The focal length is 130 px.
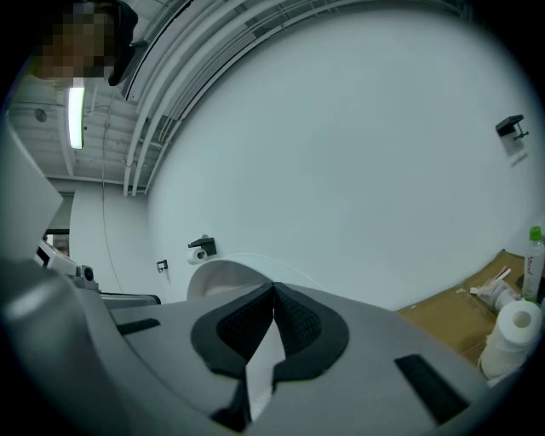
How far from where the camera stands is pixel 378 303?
0.296 metres

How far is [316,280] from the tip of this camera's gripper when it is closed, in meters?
0.372

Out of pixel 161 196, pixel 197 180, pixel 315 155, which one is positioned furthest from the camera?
pixel 161 196

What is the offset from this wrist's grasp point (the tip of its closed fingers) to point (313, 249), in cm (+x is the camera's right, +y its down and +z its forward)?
(14.2, 4.6, 30.9)

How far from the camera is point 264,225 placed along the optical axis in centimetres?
51.7

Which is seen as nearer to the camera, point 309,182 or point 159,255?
point 309,182

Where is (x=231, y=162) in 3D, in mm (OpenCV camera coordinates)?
(-225, -305, 628)

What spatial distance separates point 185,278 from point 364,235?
1291 millimetres

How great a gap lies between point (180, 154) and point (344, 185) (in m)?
1.456

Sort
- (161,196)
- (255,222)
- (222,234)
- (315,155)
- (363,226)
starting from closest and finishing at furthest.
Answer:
(363,226), (315,155), (255,222), (222,234), (161,196)

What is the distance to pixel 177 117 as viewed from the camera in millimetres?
1037

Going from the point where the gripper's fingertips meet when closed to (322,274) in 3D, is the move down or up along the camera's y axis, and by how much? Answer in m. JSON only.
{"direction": "down", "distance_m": 0.132}

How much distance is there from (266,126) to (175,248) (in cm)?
123.0

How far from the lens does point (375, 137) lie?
12.12 inches

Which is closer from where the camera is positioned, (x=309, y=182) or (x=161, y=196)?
(x=309, y=182)

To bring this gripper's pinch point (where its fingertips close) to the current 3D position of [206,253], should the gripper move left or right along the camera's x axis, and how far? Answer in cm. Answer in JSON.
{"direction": "left", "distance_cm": 38.2}

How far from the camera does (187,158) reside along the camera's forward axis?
92.5cm

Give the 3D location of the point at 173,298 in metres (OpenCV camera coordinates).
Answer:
(-1.218, 0.956, 1.175)

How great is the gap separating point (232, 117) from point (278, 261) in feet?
2.780

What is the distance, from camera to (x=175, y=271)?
1.046 metres

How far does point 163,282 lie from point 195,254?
1.447m

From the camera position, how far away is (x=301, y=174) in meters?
0.440

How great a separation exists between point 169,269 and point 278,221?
4.764 ft

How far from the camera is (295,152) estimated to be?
0.450 metres

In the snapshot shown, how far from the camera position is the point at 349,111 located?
0.341 m

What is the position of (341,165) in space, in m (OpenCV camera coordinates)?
(0.221, -0.176, 0.369)

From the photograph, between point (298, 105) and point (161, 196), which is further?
point (161, 196)
